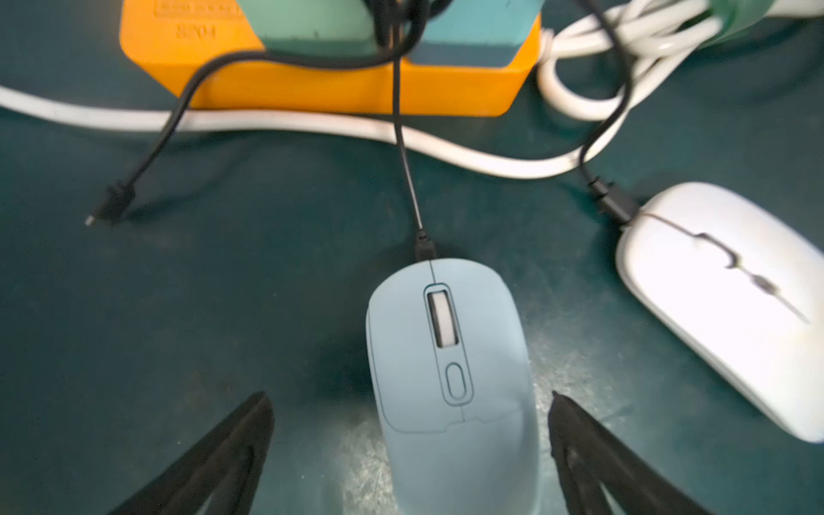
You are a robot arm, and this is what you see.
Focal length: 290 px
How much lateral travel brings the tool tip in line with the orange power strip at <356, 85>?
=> 20 millimeters to the left
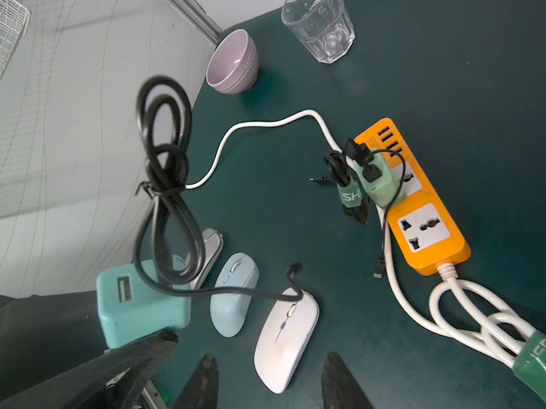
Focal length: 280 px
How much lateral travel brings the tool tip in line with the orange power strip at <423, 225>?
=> 146 millimeters to the right
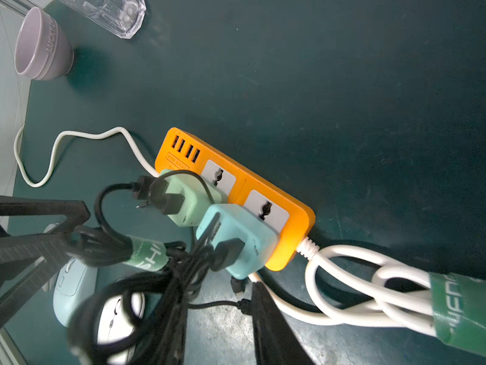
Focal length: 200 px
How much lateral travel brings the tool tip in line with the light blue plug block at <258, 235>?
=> 27 millimeters to the right
